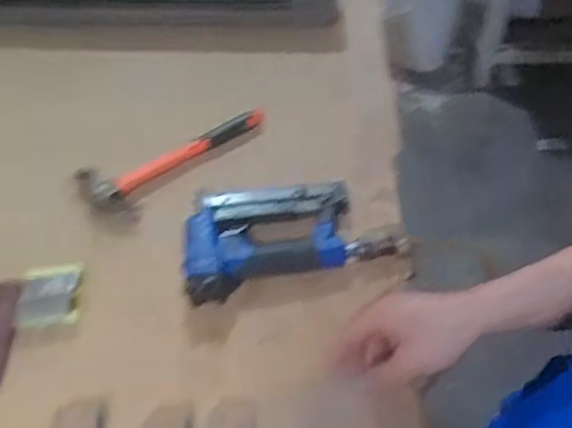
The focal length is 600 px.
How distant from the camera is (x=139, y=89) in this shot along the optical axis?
1099 mm

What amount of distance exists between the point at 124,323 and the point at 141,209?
0.529ft

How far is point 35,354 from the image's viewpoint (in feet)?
2.027

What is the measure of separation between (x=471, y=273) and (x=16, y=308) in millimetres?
1810

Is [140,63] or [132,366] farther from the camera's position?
[140,63]

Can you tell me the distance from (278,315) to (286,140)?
12.50 inches

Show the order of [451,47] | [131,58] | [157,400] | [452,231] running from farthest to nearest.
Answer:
[451,47]
[452,231]
[131,58]
[157,400]

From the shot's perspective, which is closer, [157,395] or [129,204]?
[157,395]

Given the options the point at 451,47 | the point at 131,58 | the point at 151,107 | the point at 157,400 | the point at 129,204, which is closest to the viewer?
the point at 157,400

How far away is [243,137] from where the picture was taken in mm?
827

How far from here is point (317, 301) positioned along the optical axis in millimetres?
640

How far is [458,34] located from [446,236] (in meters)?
0.868

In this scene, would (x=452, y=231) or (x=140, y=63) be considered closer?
(x=140, y=63)

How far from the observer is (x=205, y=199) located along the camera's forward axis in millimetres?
706

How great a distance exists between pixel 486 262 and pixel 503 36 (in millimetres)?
811

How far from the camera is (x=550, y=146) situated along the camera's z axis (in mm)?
2245

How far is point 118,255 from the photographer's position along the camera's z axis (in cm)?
68.9

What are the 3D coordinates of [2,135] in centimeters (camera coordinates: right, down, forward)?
(-62.1, -17.3, 131.8)

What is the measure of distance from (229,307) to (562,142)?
78.61 inches

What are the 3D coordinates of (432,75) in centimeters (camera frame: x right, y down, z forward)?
(56.5, -53.3, 232.0)

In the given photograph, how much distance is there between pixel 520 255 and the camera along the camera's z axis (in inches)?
88.01

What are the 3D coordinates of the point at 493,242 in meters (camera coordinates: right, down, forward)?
(0.759, 0.102, 2.201)

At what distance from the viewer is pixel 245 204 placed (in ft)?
2.301
